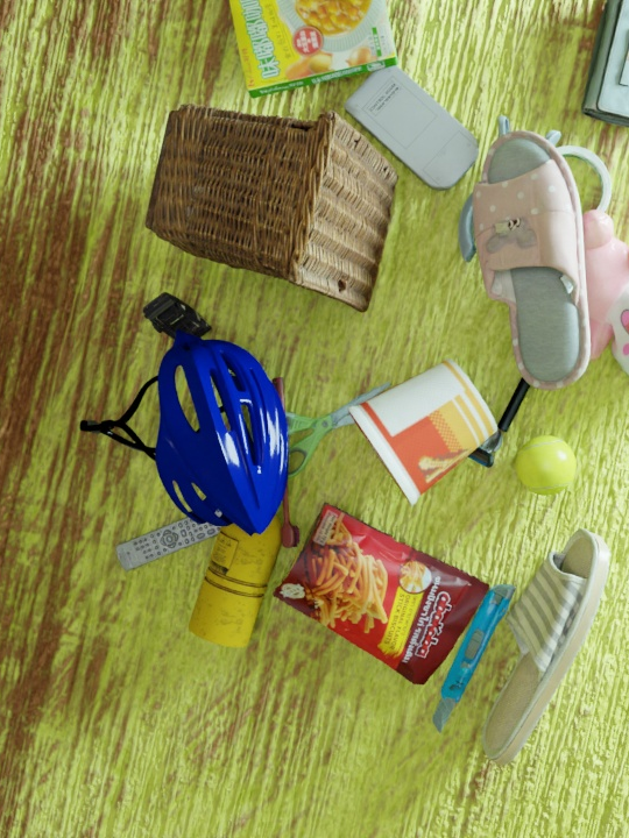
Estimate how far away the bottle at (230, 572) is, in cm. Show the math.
Opposite edges: (279, 513), (237, 648)
Actual span parallel to the image plane ≈ 15.6 cm
Apparent span = √((279 - 237)² + (648 - 513)²) = 141 px
Focal length ≈ 1070 px
Depth = focal length × actual span / apparent span = 1070 × 15.6 / 141 = 118.4 cm
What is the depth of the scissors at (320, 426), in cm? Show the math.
Opposite edges: (288, 475), (389, 383)
Actual span parallel to the image plane ≈ 15.3 cm
Apparent span = √((389 - 288)² + (475 - 383)²) = 137 px
Depth = focal length × actual span / apparent span = 1070 × 15.3 / 137 = 119.5 cm
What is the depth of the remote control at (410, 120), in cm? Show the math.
Opposite edges: (364, 81), (465, 174)
Actual span parallel to the image plane ≈ 15.2 cm
Apparent span = √((465 - 364)² + (174 - 81)²) = 137 px
Depth = focal length × actual span / apparent span = 1070 × 15.2 / 137 = 118.7 cm
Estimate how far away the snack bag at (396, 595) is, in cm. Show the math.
Opposite edges: (302, 549), (459, 639)
Actual span parallel to the image plane ≈ 20.2 cm
Apparent span = √((459 - 302)² + (639 - 549)²) = 181 px
Depth = focal length × actual span / apparent span = 1070 × 20.2 / 181 = 119.4 cm
